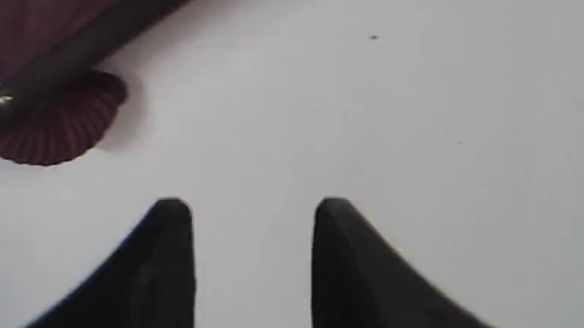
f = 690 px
### Guess how far pixel (196,215) is from the lens.
Close to 22.5 centimeters.

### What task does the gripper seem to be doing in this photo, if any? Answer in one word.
Unclear

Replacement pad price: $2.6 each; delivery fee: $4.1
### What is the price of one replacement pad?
One replacement pad costs $2.6.

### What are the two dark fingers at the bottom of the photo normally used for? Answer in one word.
Gripping

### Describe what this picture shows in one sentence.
Two dark gripper fingers point over a plain pale surface with a few small specks, and a dark red ridged object with a dark bar across it sits in the upper left corner.

